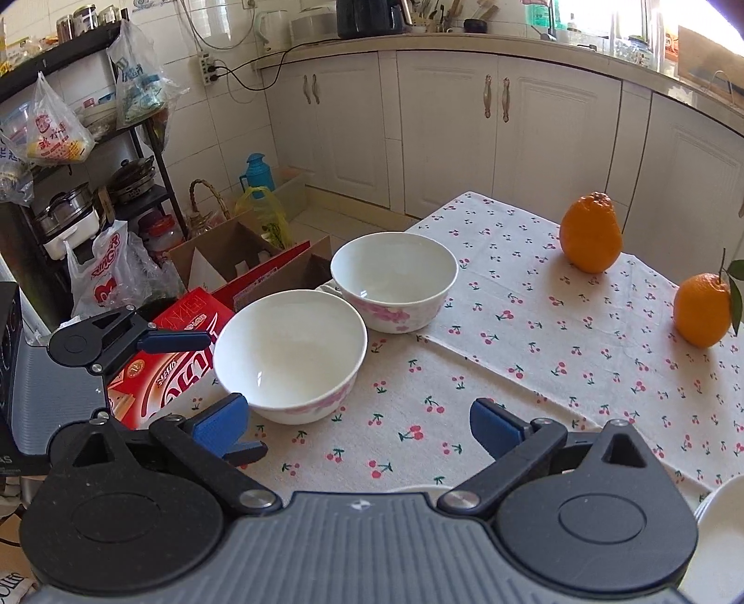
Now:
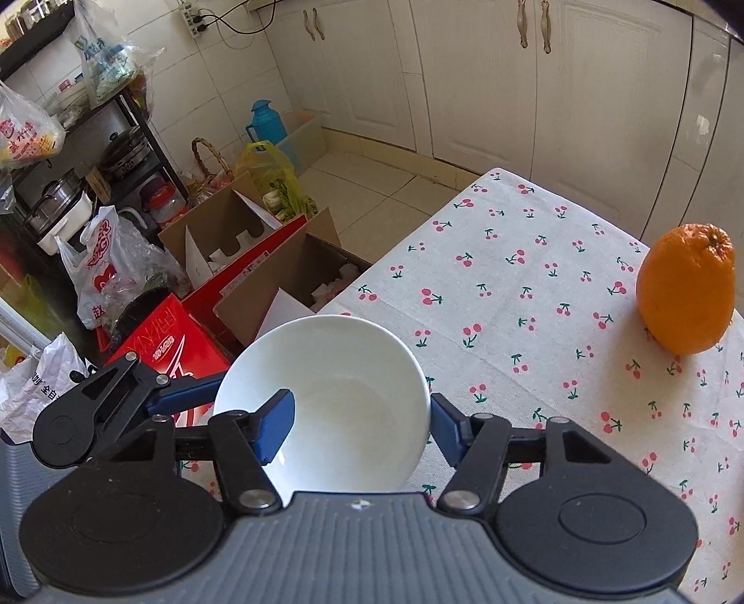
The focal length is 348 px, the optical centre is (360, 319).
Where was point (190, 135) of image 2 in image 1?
[190, 177]
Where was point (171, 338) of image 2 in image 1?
[203, 315]
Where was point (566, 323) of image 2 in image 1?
[518, 259]
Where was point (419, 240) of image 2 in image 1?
[424, 224]
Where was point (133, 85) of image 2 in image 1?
[158, 116]
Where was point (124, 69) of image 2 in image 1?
[156, 98]
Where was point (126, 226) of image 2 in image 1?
[134, 242]
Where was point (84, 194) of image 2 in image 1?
[94, 209]
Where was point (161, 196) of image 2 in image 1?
[161, 226]
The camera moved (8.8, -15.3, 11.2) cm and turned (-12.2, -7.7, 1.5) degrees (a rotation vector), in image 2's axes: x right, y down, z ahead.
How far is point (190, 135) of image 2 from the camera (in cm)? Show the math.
Match in image 1: (190, 177)
Lens distortion: too large to triangulate
Depth ≈ 124.8 cm
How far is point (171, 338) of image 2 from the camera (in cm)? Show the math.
Match in image 1: (203, 315)
Lens distortion: too large to triangulate
Depth ≈ 47.6 cm
